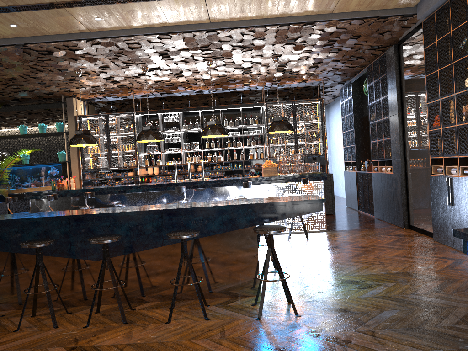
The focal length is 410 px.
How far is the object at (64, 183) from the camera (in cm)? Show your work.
Endpoints: (63, 175), (63, 189)
True size ≈ 29.9 cm
Size in pixels = 189 − 175 = 14 px
Depth = focal length × true size / size in pixels = 410 × 29.9 / 14 = 875.6 cm
